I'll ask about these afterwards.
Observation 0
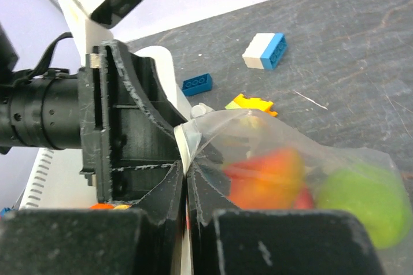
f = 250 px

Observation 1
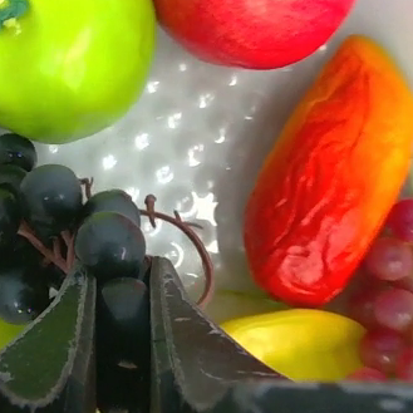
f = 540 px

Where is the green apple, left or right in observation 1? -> Left.
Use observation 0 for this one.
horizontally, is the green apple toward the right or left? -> Right.
